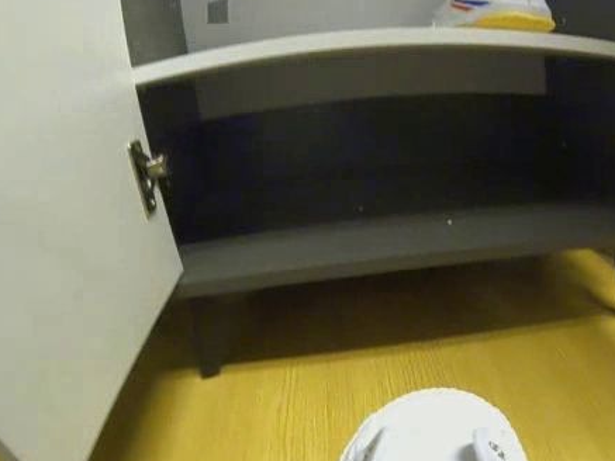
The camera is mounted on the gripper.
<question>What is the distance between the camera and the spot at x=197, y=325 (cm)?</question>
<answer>41.0 centimeters.</answer>
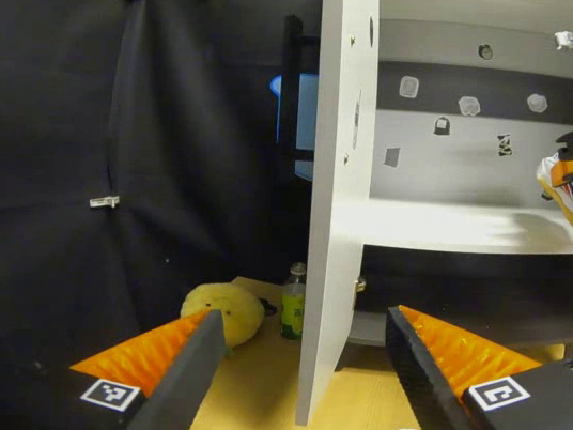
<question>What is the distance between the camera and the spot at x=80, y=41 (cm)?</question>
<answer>67.9 centimeters.</answer>
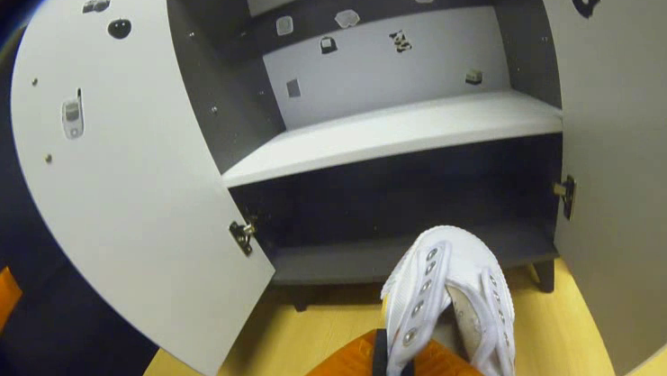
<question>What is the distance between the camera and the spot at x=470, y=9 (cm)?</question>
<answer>41.7 centimeters.</answer>
